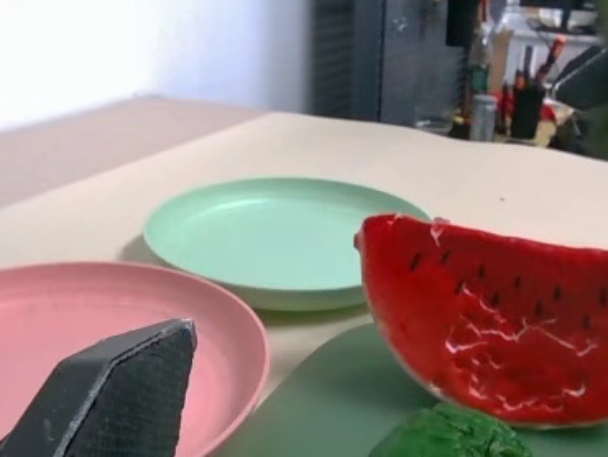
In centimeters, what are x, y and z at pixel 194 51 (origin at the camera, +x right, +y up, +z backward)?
(-15.9, 26.0, -100.1)

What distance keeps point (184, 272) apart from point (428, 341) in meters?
0.148

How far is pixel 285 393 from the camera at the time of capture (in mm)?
295

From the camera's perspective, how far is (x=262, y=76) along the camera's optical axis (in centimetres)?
118.3

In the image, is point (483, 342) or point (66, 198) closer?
point (483, 342)

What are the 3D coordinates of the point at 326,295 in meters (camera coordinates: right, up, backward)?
(0.012, -0.037, -0.354)

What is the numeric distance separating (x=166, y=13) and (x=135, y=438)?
36.55 inches

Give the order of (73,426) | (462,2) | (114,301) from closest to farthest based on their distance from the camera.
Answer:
(73,426)
(114,301)
(462,2)

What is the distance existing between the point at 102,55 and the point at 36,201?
36.4cm

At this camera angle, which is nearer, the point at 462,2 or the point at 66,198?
the point at 66,198

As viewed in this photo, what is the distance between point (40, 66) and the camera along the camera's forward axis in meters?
0.774

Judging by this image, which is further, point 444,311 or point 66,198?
point 66,198

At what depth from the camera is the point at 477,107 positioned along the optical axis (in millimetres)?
1353

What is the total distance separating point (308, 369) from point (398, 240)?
0.268ft

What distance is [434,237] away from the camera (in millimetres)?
276

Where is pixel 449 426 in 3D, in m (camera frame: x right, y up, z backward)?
(0.045, -0.061, -0.193)

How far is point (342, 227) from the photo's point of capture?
0.484 m

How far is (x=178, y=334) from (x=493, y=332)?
205 millimetres

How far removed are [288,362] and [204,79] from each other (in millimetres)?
788

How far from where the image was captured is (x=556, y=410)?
26.4cm

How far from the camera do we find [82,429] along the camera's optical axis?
0.066 metres

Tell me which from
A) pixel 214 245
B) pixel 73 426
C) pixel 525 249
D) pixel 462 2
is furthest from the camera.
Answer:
pixel 462 2

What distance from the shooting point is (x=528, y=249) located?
268mm
